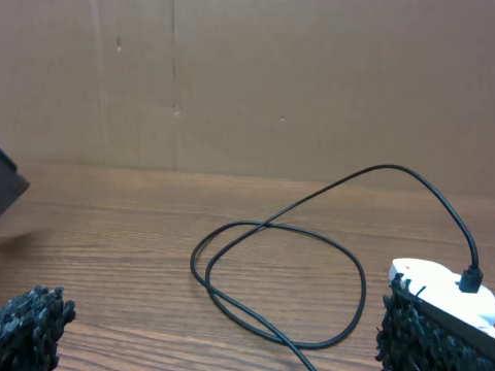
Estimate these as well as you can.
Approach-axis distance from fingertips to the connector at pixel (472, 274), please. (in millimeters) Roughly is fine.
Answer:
around 149 mm
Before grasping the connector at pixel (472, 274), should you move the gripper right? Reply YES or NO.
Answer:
YES
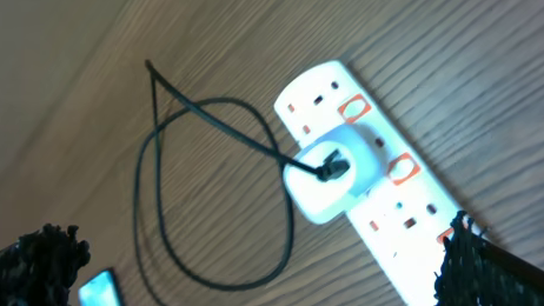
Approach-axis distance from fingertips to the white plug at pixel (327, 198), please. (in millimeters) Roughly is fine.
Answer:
around 134 mm
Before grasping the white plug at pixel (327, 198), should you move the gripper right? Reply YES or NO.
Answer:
YES
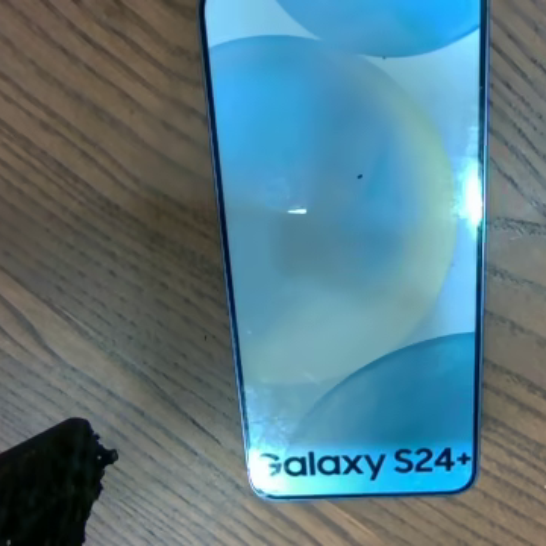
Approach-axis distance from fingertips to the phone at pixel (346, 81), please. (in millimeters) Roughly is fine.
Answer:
around 69 mm
